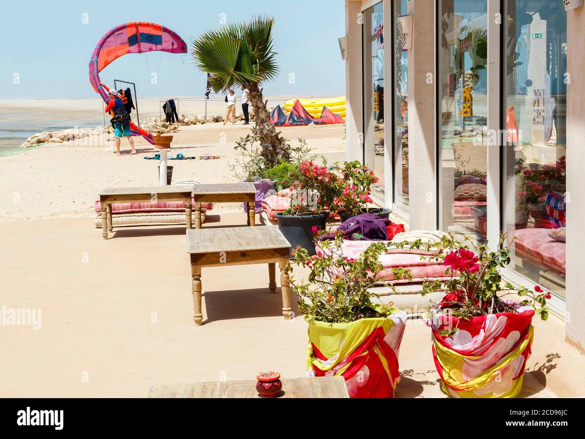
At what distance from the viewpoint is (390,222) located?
23.4ft

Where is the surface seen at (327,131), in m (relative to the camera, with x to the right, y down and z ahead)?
(1.36, -3.39, 26.20)

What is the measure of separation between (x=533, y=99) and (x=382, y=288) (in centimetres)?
179

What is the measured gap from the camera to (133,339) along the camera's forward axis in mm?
5066

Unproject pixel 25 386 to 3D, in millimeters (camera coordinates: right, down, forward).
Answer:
(-1639, 1022, 4179)

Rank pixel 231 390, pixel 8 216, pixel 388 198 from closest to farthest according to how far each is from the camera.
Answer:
pixel 231 390 < pixel 388 198 < pixel 8 216

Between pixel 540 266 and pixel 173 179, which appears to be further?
pixel 173 179

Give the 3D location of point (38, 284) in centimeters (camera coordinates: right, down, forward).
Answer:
(-254, 65, 683)

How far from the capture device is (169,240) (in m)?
9.12

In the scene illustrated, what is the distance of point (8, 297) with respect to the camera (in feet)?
20.8

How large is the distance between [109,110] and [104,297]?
14147 mm

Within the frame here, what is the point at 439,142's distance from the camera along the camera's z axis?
7.35 metres

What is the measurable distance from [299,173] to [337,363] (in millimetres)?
4251

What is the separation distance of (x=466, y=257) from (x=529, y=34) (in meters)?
2.24

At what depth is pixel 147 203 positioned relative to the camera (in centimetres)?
1001

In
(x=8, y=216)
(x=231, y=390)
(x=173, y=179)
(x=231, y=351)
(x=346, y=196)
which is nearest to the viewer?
(x=231, y=390)

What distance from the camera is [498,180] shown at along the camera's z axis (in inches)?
224

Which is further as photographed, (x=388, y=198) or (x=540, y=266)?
(x=388, y=198)

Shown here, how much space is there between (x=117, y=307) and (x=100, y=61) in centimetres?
1636

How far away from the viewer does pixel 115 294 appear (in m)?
6.35

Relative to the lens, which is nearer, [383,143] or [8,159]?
[383,143]

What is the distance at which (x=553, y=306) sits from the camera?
479cm
